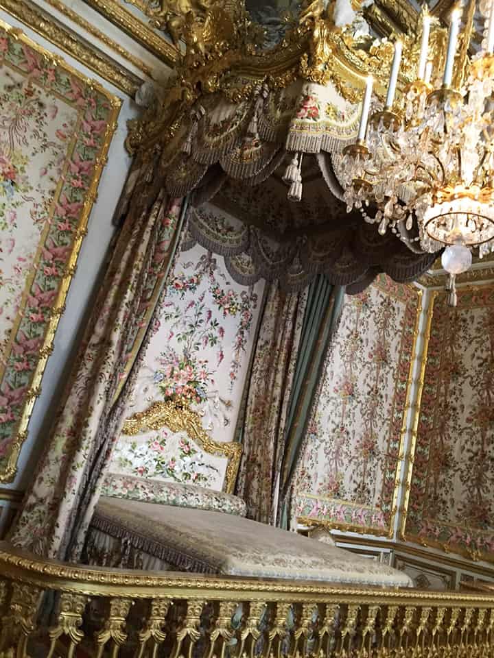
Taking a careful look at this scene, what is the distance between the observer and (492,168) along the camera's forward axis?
93.8 inches

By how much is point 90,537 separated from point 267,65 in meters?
2.42

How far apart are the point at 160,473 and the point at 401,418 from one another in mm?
2721

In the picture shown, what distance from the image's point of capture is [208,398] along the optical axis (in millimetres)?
3936

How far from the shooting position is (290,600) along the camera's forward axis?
5.84ft

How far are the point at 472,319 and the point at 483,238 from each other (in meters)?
2.99

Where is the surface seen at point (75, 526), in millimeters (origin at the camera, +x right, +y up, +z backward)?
(-823, -948, -2754)

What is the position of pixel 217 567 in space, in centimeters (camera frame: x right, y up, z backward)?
(-11, -88, -213)

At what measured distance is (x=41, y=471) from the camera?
2.77 m

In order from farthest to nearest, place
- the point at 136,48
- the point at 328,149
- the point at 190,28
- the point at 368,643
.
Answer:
the point at 136,48, the point at 190,28, the point at 328,149, the point at 368,643

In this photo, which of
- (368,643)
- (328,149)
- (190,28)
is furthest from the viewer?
(190,28)

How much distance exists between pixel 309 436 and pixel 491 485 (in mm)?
1616

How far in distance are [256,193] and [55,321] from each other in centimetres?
152

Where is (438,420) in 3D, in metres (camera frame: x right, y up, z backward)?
(1.77, -0.84, -5.30)

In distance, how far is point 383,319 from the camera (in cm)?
538

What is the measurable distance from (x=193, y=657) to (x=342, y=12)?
2655mm

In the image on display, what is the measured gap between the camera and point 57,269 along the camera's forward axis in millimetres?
3182

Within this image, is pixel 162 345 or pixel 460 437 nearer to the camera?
pixel 162 345

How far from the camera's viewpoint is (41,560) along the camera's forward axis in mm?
1448

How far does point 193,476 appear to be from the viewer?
3.75m

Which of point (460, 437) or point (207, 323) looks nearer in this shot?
point (207, 323)

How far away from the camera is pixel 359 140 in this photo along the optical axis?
7.70ft
